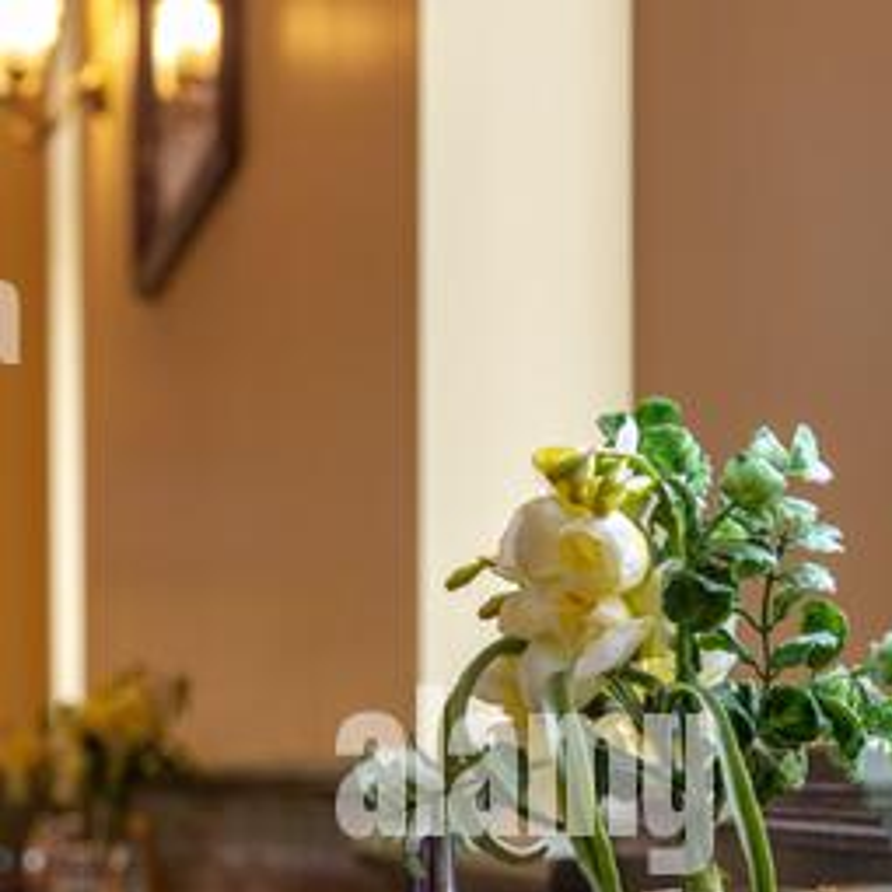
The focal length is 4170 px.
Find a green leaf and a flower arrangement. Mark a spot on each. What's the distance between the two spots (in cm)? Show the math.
Green leaf: at (589, 841), depth ≈ 105.9 cm
Flower arrangement: at (683, 645), depth ≈ 107.7 cm
Gap in the image plane ≈ 5.6 cm
Depth gap = 107.7 - 105.9 = 1.8 cm
Straight-line distance = sqrt(gap in the image plane^2 + depth gap^2) = sqrt(5.6^2 + 1.8^2) = 5.9 cm
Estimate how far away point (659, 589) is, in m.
1.061
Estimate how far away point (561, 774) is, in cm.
106.6
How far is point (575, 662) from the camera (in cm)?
105.2
